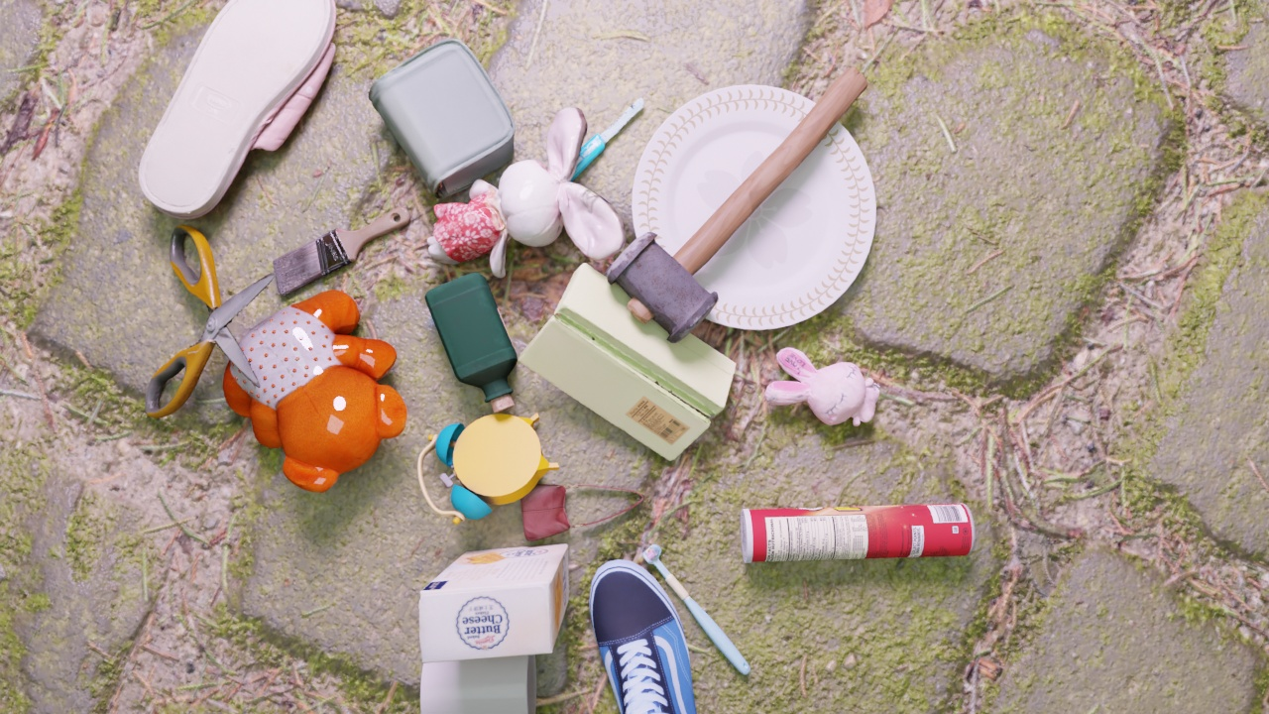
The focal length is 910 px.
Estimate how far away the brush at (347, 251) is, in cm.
91.5
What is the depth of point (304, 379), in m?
0.83
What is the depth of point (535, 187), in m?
0.83
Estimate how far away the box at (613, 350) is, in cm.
86.5
